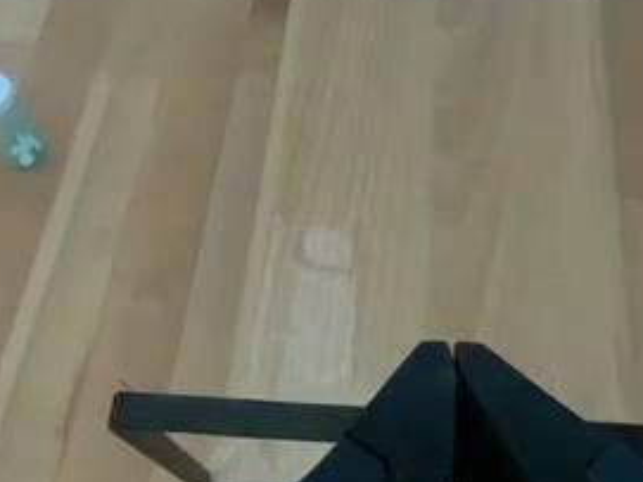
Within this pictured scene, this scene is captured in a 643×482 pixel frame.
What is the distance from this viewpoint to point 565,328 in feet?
1.227

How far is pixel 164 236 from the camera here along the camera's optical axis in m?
0.460

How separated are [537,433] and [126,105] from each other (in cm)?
47.0

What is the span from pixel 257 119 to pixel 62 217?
0.434 feet

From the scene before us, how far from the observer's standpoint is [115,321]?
43.5cm

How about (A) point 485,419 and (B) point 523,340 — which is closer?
(A) point 485,419

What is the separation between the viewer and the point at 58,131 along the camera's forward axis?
0.500m

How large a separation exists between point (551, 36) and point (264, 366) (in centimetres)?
26.7

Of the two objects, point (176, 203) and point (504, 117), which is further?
point (176, 203)

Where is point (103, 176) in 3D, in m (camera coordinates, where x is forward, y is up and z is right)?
(0.481, 0.039, -0.132)

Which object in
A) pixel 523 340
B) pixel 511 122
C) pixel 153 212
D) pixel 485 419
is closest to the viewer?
pixel 485 419

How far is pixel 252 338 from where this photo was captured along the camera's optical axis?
14.96 inches

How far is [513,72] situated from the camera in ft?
1.484

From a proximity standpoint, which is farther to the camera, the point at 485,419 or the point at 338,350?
the point at 338,350

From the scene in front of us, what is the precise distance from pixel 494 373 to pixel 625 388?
11.87 inches

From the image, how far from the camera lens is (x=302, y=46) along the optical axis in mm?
468

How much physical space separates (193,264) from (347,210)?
0.100 metres

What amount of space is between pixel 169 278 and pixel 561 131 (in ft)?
0.784

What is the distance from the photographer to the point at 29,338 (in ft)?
1.420

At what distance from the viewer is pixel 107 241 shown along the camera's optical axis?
18.11 inches

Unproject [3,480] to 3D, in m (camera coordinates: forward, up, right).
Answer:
(0.396, -0.120, -0.159)

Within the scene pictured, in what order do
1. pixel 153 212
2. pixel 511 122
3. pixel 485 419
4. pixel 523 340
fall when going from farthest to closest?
1. pixel 153 212
2. pixel 511 122
3. pixel 523 340
4. pixel 485 419

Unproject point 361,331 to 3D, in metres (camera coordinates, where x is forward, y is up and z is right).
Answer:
(0.380, -0.045, 0.020)
